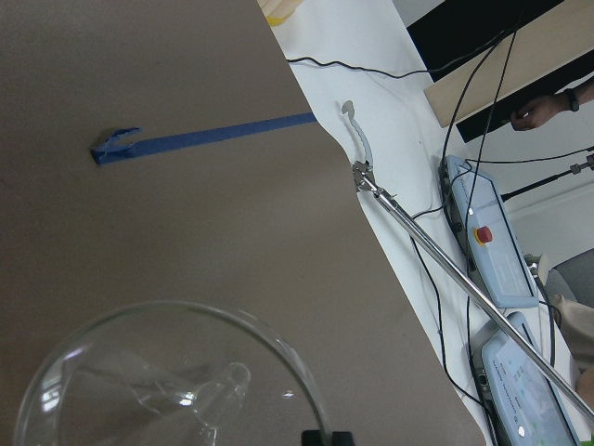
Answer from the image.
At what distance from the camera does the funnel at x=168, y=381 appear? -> It's 223 mm away.
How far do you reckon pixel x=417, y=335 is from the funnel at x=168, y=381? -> Estimated: 242 mm.
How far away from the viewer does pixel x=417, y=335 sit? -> The camera is 390 mm from pixel x=417, y=335.
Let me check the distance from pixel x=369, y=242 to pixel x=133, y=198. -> Just about 219 mm.
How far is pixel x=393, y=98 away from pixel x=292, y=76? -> Around 470 mm.
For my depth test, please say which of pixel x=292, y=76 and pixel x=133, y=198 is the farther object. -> Pixel x=292, y=76.
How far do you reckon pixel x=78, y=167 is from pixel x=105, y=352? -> Just about 97 mm.
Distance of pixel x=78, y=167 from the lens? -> Estimated at 228 mm.
